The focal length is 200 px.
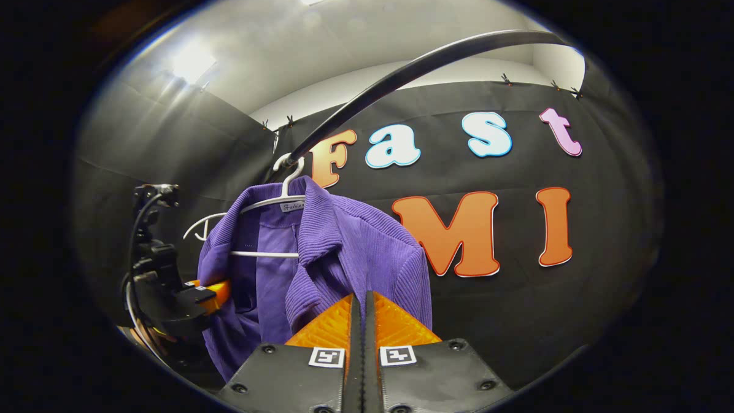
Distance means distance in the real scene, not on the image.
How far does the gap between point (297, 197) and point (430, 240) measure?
49.6cm

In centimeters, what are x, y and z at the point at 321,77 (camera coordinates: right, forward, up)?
(-56.7, 200.1, 192.3)

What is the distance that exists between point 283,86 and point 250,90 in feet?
1.755

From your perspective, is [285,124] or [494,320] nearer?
[494,320]

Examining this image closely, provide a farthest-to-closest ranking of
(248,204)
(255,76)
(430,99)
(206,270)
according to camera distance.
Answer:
(255,76)
(430,99)
(248,204)
(206,270)

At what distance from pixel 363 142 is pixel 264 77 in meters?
2.280

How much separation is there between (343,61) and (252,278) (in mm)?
2554

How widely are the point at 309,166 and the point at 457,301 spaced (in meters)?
0.980

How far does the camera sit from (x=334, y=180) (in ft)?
2.962

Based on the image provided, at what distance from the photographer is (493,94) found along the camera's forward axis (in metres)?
0.655

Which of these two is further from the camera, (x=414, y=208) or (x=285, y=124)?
(x=285, y=124)

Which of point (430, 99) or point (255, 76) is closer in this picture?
point (430, 99)

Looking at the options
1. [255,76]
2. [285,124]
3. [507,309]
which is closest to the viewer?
[507,309]

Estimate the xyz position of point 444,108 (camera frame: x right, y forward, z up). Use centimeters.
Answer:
(36.2, 74.9, 51.2)

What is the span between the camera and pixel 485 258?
20.92 inches

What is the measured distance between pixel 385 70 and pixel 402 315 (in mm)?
2432

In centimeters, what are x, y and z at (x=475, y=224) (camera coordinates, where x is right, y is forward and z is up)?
(36.0, 57.8, -6.8)

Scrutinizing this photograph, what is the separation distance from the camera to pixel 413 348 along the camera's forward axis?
66 mm

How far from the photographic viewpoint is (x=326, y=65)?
69.59 inches

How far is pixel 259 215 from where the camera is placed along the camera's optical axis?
312mm

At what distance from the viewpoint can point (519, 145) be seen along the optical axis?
1.838ft

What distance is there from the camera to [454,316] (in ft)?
1.718

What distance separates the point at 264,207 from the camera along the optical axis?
311 millimetres
